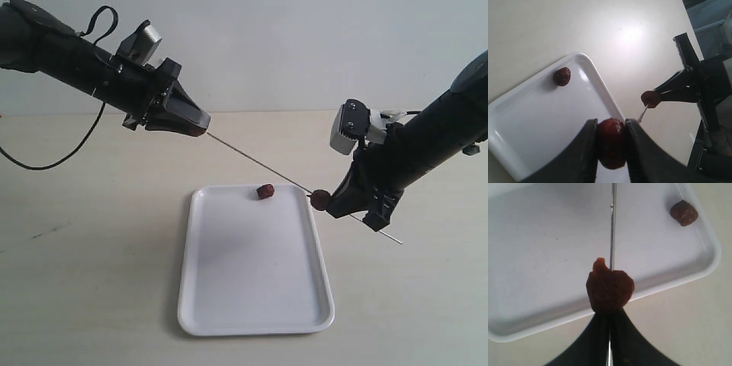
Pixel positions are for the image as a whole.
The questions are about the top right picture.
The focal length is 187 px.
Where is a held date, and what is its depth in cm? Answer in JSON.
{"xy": [610, 145], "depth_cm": 10.6}
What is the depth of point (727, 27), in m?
1.380
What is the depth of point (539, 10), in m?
0.285
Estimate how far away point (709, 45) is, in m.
1.709
